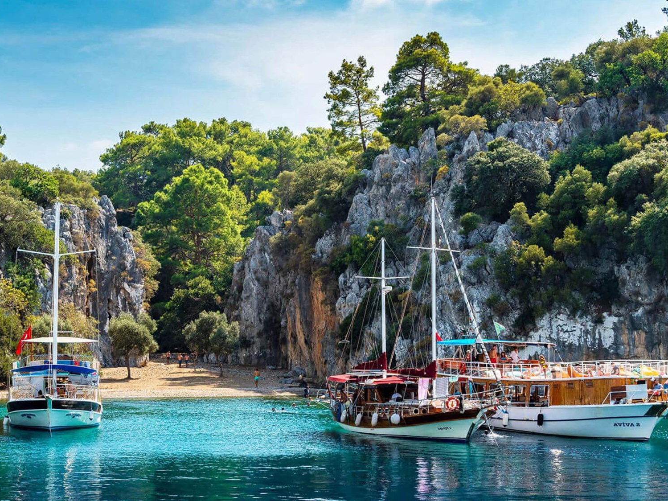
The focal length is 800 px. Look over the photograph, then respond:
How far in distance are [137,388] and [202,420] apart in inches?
1002

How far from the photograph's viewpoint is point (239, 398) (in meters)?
66.4

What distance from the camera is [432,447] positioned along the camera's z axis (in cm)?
3946

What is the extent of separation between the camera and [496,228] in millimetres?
69879

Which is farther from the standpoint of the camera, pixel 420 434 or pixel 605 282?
pixel 605 282

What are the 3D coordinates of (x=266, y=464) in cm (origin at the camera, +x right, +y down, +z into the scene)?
(-288, 907, 3382)

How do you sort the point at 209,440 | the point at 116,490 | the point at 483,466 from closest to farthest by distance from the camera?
the point at 116,490, the point at 483,466, the point at 209,440

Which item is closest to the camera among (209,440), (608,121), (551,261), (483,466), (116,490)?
(116,490)

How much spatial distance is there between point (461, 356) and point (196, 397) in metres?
25.3

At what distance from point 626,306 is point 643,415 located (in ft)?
67.5

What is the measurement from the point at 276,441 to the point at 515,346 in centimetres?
2013

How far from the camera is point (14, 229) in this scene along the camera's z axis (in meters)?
78.4

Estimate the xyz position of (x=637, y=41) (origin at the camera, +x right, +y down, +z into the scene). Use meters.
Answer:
(29.69, -20.46, 79.21)

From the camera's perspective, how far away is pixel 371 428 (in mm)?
44389

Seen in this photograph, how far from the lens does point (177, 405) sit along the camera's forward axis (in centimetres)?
6026

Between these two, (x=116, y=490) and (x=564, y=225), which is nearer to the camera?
(x=116, y=490)

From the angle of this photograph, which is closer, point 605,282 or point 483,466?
point 483,466

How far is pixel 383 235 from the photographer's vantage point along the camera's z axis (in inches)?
2937

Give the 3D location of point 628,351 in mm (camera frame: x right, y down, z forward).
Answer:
(21954, 7529, 60413)

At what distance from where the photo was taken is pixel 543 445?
135 ft

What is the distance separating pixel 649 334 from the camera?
198ft

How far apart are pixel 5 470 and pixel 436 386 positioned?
73.8 ft

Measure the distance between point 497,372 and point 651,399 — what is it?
865cm
